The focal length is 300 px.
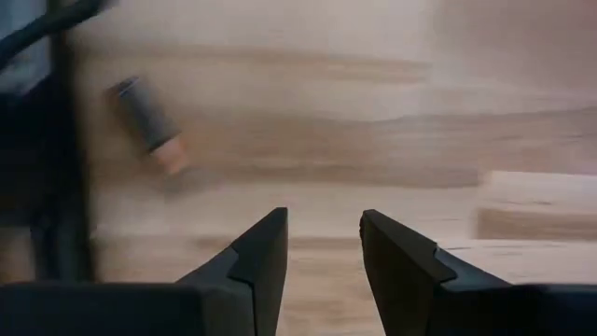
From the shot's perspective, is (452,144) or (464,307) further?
(452,144)

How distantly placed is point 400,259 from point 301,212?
0.102 metres

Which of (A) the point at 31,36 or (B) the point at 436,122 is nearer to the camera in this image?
(A) the point at 31,36

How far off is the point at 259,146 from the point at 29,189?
0.098 meters

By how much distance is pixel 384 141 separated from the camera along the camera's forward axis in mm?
168

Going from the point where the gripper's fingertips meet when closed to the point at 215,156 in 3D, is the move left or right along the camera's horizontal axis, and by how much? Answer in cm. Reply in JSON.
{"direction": "left", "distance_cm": 5.5}

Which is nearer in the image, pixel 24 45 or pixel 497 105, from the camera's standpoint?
pixel 24 45

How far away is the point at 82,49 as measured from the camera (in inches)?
5.43

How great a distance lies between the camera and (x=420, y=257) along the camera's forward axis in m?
0.069

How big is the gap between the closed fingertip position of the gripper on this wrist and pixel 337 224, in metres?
0.069

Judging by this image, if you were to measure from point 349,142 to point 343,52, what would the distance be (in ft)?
0.152

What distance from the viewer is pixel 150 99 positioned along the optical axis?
14.7cm

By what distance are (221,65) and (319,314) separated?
15.7cm

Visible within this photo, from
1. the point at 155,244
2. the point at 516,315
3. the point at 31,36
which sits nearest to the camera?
the point at 516,315

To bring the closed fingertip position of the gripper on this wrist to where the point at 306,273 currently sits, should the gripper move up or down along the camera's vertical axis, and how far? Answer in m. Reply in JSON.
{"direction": "down", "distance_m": 0.043}

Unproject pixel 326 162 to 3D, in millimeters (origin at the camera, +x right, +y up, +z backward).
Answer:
(15, 4, -166)

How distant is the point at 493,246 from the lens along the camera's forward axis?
19.5cm

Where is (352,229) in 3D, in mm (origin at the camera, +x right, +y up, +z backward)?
(31, -35, -179)

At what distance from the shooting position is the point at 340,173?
16.9 centimetres

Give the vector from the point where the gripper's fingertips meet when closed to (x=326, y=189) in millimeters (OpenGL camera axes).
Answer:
(4, 8, -61)

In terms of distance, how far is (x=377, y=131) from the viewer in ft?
0.544

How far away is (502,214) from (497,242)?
0.064 feet

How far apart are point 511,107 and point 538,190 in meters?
0.059

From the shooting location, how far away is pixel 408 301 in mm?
70

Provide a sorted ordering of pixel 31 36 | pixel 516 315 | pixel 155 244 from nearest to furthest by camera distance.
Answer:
pixel 516 315, pixel 31 36, pixel 155 244

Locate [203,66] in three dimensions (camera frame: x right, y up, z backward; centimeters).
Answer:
(-4.7, 5.0, -14.6)

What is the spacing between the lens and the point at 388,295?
81mm
